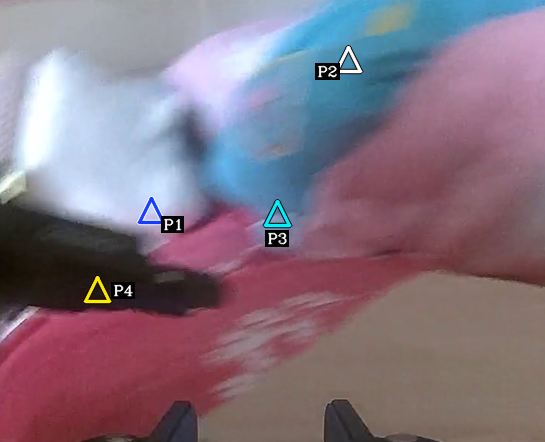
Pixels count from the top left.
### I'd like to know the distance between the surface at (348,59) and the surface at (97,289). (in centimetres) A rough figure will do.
About 30 centimeters.

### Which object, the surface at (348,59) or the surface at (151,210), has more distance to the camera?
The surface at (151,210).

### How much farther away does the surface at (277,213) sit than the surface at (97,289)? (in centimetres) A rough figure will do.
About 41 centimeters.

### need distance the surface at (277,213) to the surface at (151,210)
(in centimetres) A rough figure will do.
About 18 centimeters.

